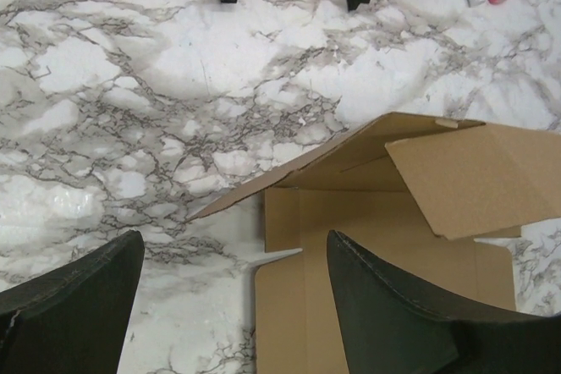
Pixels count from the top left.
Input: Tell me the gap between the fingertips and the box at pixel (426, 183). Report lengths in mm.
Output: 105 mm
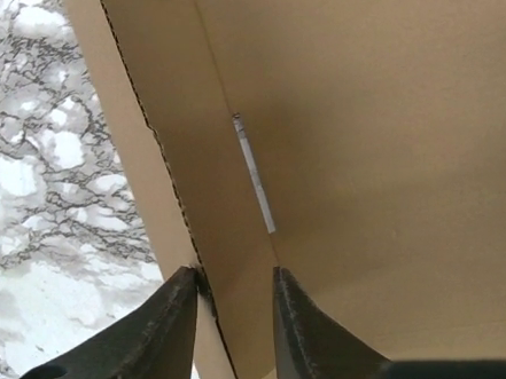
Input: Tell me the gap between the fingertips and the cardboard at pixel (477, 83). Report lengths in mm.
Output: 125 mm
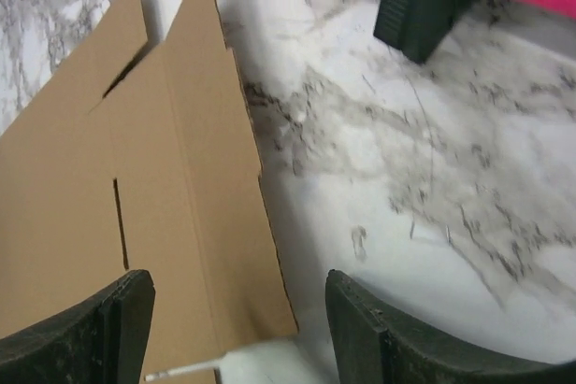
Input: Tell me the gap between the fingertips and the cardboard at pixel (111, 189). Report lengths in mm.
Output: 146 mm
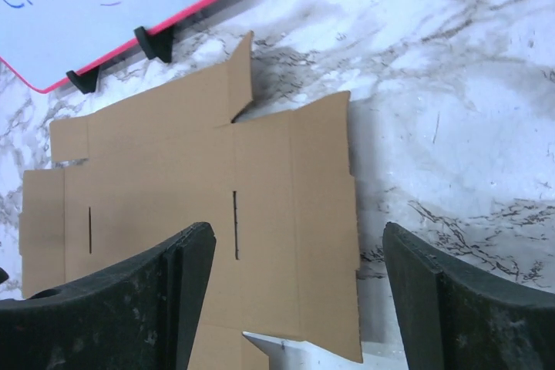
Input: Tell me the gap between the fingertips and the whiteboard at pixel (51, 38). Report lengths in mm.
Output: 437 mm
